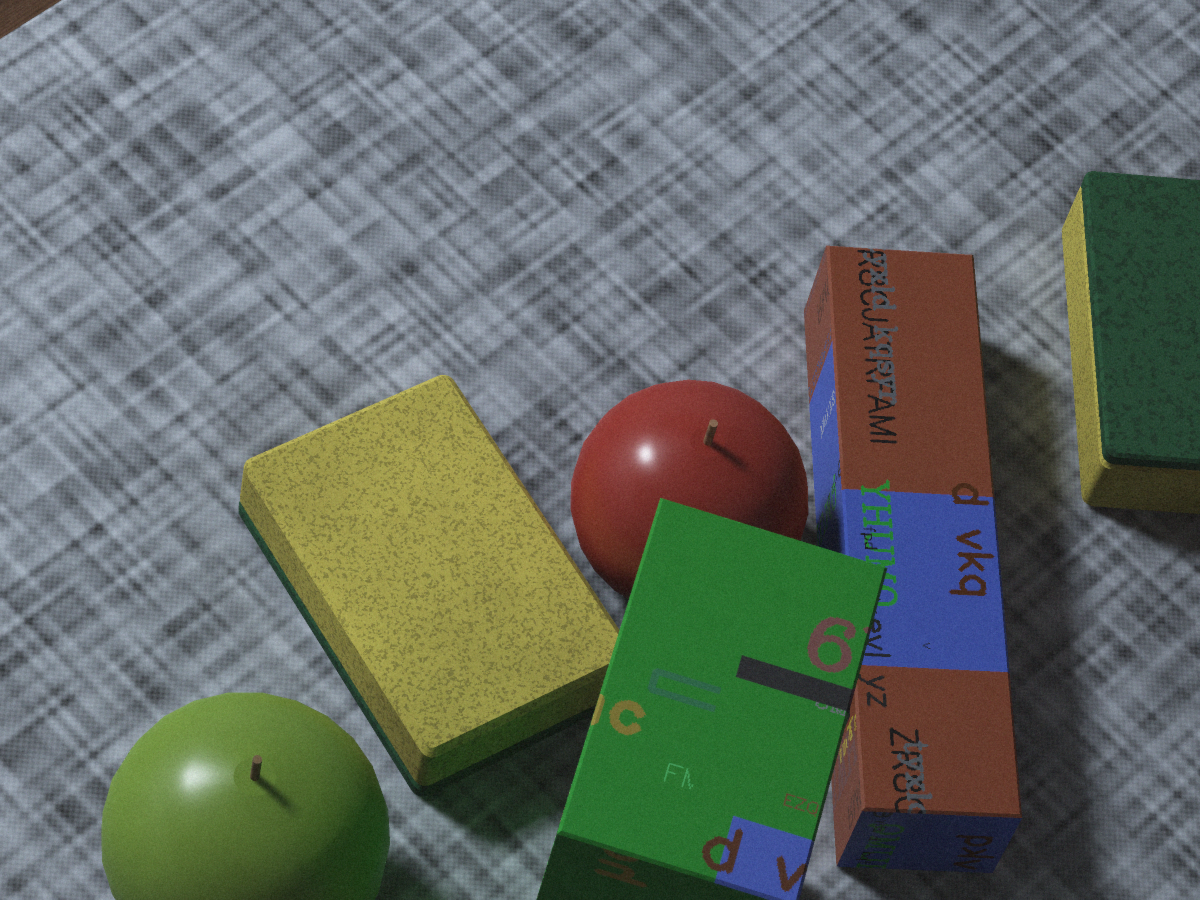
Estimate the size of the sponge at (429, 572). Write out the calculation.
Physical size ≈ 11.0 cm
Opposite edges: (335, 421), (535, 742)
Size in pixels = √((535 − 335)² + (742 − 421)²) = 378 px
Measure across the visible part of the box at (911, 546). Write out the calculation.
Physical size ≈ 19.3 cm
Opposite edges: (894, 250), (930, 870)
Size in pixels = √((930 − 894)² + (870 − 250)²) = 621 px
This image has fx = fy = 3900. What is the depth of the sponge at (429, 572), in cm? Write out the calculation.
Depth = focal length × physical size ÷ size in pixels = 3900 × 11.0 ÷ 378 = 113.5 cm
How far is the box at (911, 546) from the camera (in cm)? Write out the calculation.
Depth = focal length × physical size ÷ size in pixels = 3900 × 19.3 ÷ 621 = 121.2 cm
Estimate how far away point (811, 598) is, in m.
0.960
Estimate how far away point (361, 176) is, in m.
1.212
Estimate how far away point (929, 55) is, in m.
1.269
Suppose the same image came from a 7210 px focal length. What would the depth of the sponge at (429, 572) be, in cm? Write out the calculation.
Depth = focal length × physical size ÷ size in pixels = 7210 × 11.0 ÷ 378 = 209.8 cm
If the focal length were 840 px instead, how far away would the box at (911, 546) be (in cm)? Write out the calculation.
Depth = focal length × physical size ÷ size in pixels = 840 × 19.3 ÷ 621 = 26.1 cm
